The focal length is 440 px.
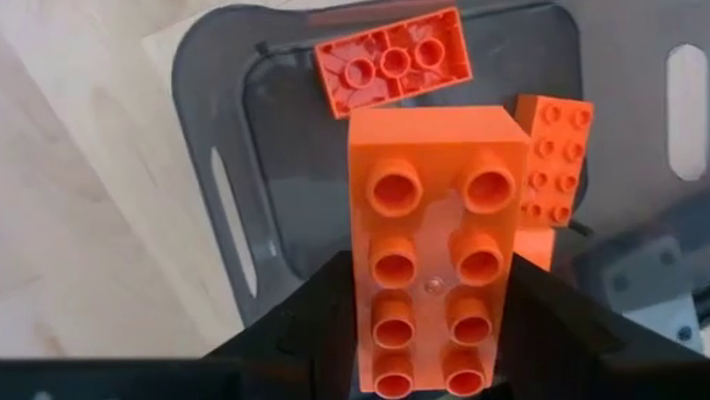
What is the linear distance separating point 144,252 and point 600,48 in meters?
0.255

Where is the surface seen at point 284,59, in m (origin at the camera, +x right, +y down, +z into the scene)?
(-0.032, -0.065, 0.205)

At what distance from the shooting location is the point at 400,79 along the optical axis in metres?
0.187

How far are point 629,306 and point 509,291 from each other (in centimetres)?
20.4

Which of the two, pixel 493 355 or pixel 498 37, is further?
pixel 498 37

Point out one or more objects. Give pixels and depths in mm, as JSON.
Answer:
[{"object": "orange block", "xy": [434, 268], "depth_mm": 85}]

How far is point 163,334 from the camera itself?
229 millimetres

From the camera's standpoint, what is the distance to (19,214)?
206 mm

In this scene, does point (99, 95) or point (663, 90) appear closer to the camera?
point (99, 95)

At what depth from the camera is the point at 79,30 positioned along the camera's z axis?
0.191 m

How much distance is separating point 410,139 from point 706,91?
259 mm

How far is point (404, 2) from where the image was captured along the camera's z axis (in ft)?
0.667

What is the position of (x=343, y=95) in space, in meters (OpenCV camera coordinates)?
(-0.005, -0.044, 0.186)

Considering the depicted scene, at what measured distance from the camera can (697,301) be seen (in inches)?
9.96

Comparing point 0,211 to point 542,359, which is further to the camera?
point 0,211

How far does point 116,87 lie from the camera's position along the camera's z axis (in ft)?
0.652

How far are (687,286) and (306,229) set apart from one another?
22.3cm

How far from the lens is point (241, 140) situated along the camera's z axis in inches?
8.30
